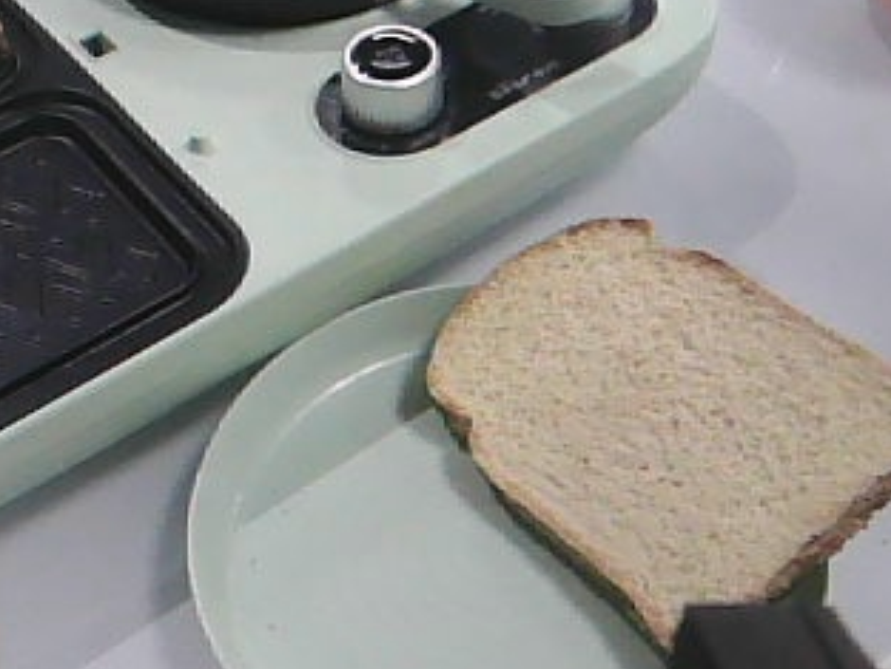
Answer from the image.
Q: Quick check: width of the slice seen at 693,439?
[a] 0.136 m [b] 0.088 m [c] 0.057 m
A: [a]
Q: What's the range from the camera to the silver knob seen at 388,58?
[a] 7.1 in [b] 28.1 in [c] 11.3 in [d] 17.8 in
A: [d]
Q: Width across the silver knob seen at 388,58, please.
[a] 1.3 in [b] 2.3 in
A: [a]
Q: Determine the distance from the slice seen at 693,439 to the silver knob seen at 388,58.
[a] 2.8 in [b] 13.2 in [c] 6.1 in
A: [c]
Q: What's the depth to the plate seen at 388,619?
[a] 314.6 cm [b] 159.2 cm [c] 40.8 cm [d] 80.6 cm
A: [c]
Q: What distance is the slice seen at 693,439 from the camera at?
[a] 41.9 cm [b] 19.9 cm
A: [a]
